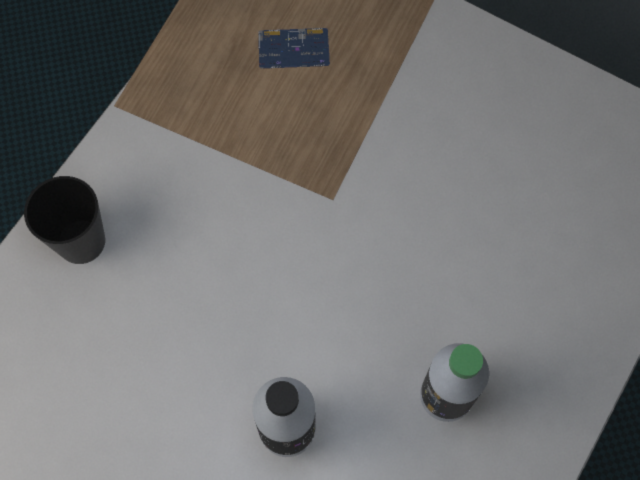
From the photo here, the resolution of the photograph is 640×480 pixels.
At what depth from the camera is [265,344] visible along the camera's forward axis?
3.486ft

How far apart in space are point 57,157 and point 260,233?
3.189 feet

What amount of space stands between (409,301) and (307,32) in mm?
365

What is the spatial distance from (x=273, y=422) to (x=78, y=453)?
0.804 ft

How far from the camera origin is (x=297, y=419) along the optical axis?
2.973 ft

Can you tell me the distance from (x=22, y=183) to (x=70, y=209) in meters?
0.90

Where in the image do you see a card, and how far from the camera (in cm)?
(293,48), 119.6 cm

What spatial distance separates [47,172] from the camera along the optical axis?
194.1cm

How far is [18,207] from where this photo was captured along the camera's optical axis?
1.91 meters

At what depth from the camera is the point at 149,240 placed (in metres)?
1.11

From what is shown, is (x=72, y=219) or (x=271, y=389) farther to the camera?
(x=72, y=219)

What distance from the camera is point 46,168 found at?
76.53 inches

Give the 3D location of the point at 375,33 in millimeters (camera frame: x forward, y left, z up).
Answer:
(1205, -69, 255)

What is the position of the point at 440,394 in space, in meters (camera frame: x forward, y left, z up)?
(0.942, -0.116, -0.149)

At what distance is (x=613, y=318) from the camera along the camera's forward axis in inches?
42.27

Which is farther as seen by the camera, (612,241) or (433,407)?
(612,241)

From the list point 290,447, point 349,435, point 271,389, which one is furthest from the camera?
point 349,435

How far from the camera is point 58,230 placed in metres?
1.10
